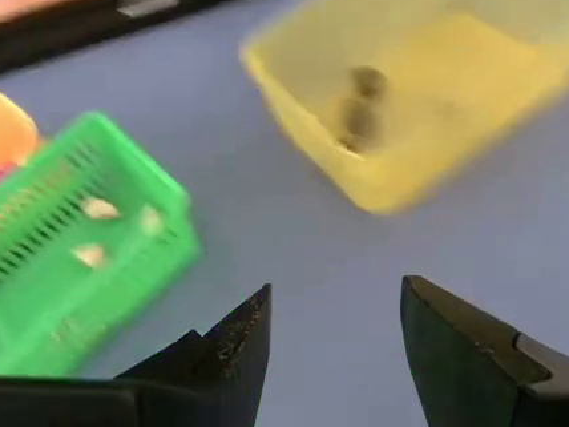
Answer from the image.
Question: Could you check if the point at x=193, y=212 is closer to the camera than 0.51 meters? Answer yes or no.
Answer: yes

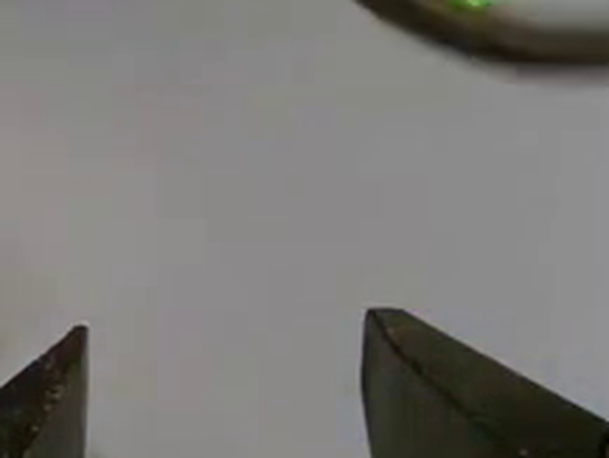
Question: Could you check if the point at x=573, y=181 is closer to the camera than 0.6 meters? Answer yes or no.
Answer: yes

